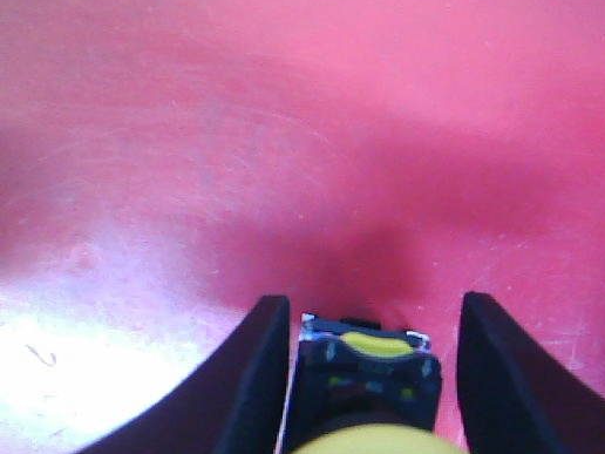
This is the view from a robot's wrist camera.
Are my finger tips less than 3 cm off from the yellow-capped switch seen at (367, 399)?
Yes.
